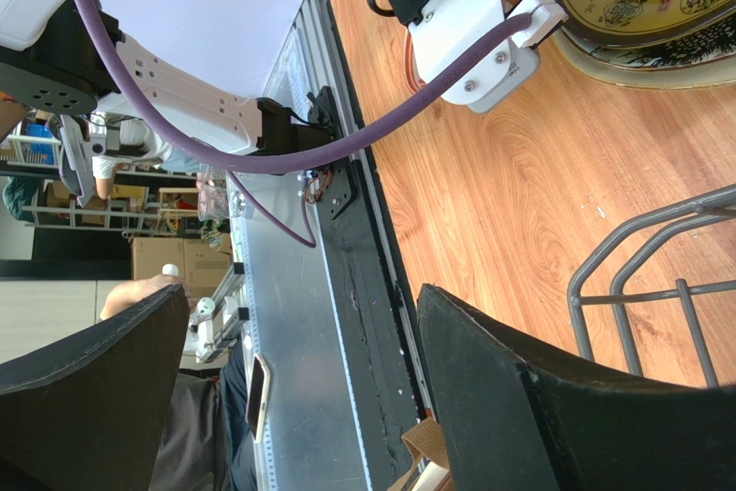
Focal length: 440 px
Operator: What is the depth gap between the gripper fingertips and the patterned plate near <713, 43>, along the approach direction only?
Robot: 13.1 cm
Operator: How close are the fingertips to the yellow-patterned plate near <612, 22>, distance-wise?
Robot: 26.2 cm
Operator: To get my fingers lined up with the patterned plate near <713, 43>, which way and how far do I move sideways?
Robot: right by 20.2 cm
